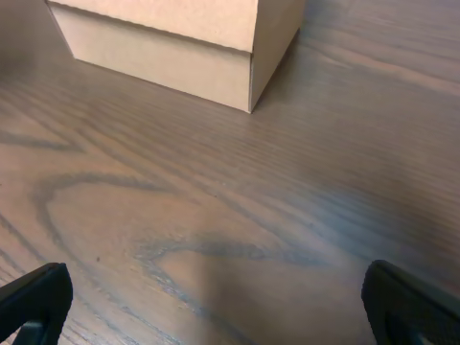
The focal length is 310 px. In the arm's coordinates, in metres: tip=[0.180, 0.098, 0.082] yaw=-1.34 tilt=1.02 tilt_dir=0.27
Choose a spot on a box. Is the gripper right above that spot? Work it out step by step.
Box: pixel (202, 47)
Going straight down, the gripper lands at: (225, 327)
Gap right in the picture ≈ -0.011 m
Gap up in the picture ≈ 0.167 m
Picture right, in the arm's axes = (cos(yaw), sin(yaw)) = (cos(-1.34), sin(-1.34)) = (0.229, -0.973)
Picture up, in the arm's axes = (-sin(yaw), cos(yaw)) = (0.973, 0.229)
Move = gap right × picture right + gap up × picture up = -0.011 × (0.229, -0.973) + 0.167 × (0.973, 0.229) = (0.160, 0.049) m
Target = tip + move = (0.180, 0.098) + (0.160, 0.049) = (0.340, 0.147) m
Length of the move = √(0.160² + 0.049²) = 0.167 m
Lined up (within 0.02 m)? 0.167 ≥ 0.02, so no
